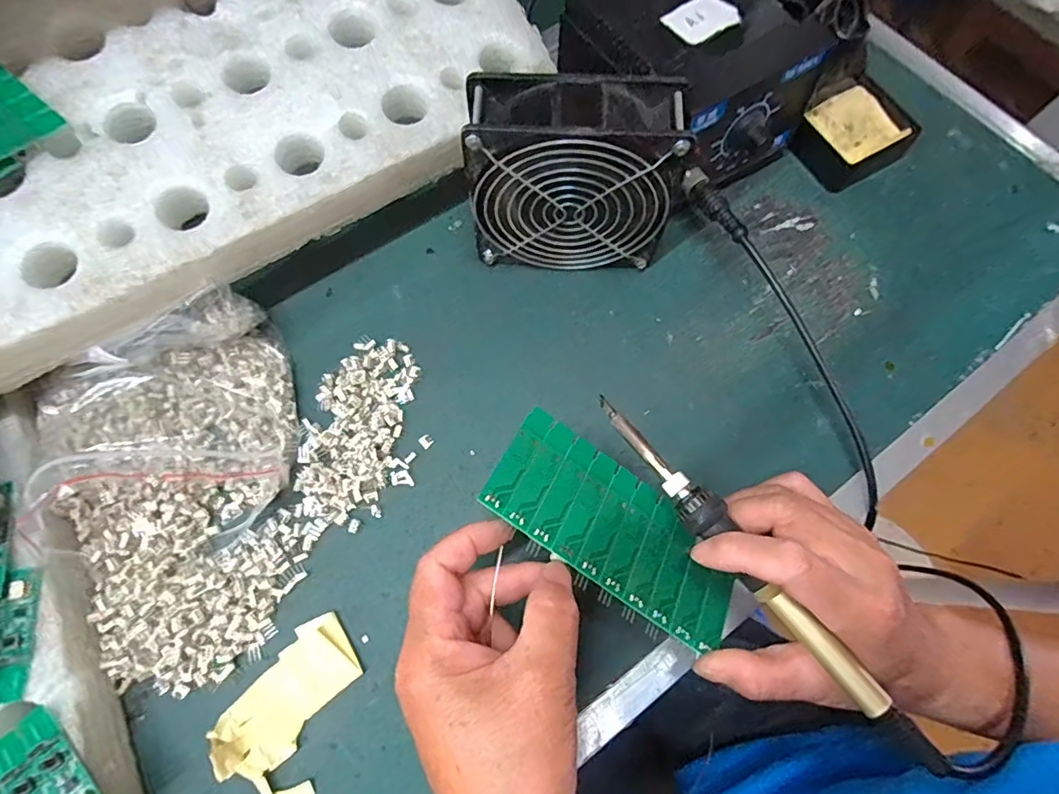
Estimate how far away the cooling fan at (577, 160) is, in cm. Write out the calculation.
Endpoints: (465, 166), (690, 166)
Physical size ~ 13.7 cm
Size in the image = 690 - 465 = 225 px
Focal length ~ 540 px
Distance = focal length * physical size / size in the image = 540 * 13.7 / 225 = 32.9 cm
